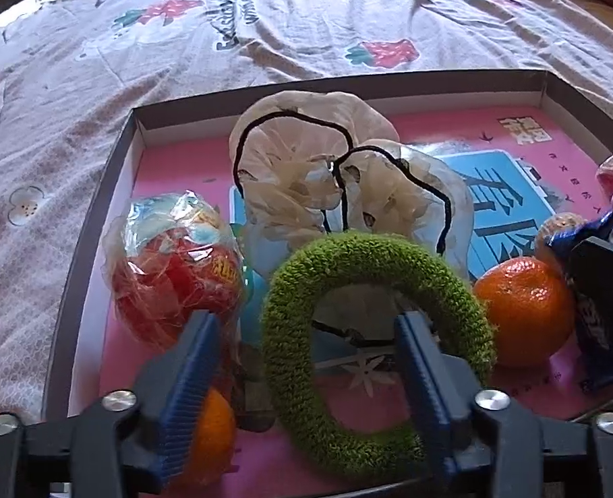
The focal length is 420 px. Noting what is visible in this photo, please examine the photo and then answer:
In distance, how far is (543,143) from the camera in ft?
0.775

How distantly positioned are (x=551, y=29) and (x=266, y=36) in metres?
0.346

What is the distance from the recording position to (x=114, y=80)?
319 mm

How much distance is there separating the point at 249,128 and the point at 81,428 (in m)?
0.122

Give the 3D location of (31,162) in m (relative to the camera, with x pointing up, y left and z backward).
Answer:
(0.055, 0.191, -0.239)

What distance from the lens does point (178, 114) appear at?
246 millimetres

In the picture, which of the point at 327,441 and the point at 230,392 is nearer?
the point at 327,441

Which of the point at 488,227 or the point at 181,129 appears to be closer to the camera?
the point at 488,227

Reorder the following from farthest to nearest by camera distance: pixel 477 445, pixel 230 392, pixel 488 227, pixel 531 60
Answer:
pixel 531 60 → pixel 488 227 → pixel 230 392 → pixel 477 445

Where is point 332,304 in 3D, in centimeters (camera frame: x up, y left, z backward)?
(-1.9, -0.9, -14.0)

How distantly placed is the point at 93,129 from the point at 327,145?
203mm

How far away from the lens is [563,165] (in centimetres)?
22.1

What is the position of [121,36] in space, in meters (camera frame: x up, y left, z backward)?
(0.232, 0.208, -0.388)

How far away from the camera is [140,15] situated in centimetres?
43.4

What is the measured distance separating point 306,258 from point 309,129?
54mm

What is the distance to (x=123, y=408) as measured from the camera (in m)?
0.075

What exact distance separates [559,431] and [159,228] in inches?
5.03

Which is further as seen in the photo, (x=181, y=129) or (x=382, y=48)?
(x=382, y=48)

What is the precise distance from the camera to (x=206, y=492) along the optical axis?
0.119 m

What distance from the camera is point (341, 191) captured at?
15.3 centimetres

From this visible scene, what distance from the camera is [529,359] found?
126 mm

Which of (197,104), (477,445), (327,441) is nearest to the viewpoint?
(477,445)

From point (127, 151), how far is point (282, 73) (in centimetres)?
15.4
